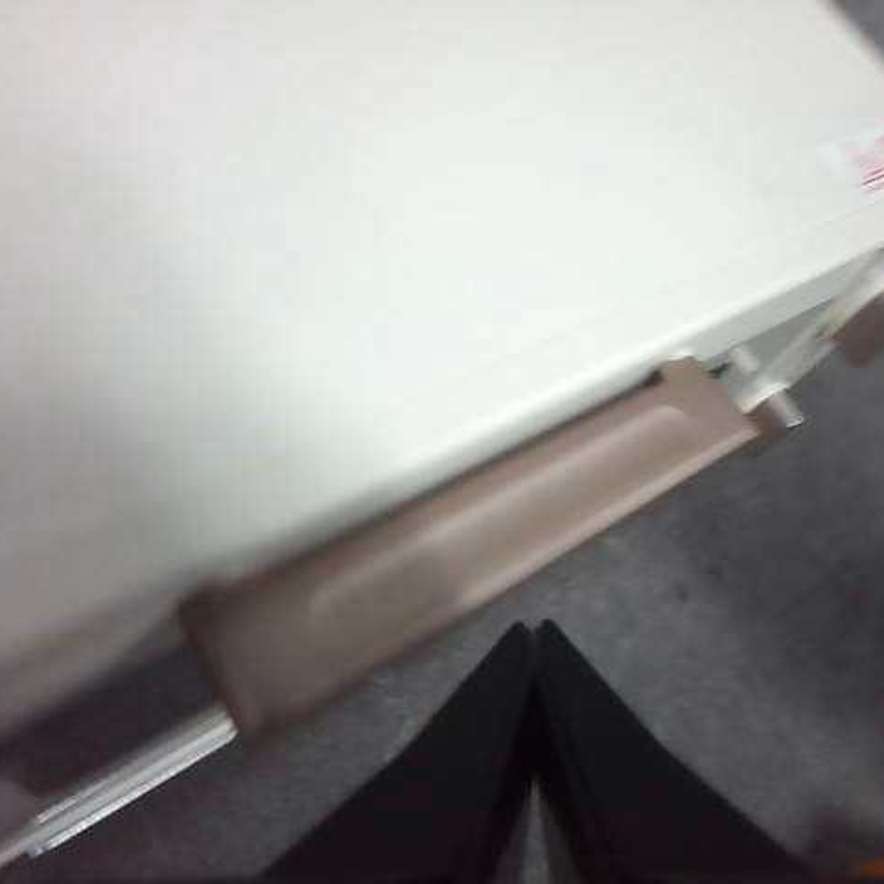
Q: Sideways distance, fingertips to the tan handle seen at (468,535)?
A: Looks like 1.5cm left.
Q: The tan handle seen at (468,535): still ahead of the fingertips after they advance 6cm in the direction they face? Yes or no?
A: no
